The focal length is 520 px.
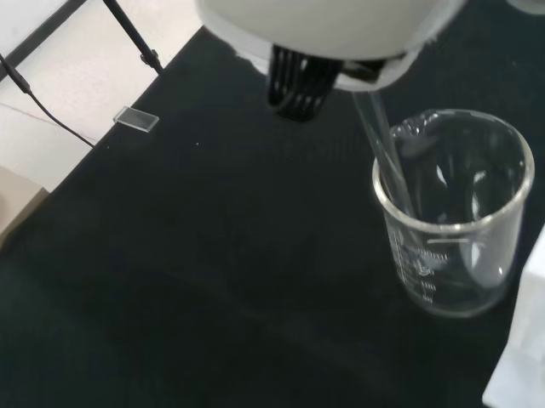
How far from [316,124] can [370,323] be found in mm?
171

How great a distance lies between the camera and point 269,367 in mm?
304

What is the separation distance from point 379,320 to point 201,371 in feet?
0.363

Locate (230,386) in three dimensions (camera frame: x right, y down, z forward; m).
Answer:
(-0.026, 0.106, 0.305)

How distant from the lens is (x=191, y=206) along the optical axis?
395mm

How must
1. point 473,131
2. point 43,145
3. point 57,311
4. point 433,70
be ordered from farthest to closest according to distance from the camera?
1. point 43,145
2. point 433,70
3. point 57,311
4. point 473,131

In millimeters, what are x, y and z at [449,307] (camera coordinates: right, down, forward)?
(94, 55, 281)

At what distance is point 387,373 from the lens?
0.930ft

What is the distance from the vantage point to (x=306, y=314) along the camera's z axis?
0.317m

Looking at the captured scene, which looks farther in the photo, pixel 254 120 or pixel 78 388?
pixel 254 120

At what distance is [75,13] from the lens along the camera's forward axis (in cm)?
223.9

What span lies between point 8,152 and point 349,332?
1808 millimetres

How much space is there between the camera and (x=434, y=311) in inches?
11.49

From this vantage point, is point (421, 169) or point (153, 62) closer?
point (421, 169)

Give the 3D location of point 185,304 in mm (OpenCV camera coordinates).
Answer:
(-60, 67, 346)

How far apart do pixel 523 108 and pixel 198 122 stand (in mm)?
252

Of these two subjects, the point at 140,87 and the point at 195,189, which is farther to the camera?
the point at 140,87

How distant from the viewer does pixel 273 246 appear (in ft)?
1.158

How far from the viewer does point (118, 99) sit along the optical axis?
5.873 ft

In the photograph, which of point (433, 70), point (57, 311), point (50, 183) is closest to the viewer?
point (57, 311)

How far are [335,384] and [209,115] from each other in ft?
0.842

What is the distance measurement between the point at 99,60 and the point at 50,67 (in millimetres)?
222

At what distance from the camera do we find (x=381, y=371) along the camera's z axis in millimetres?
285
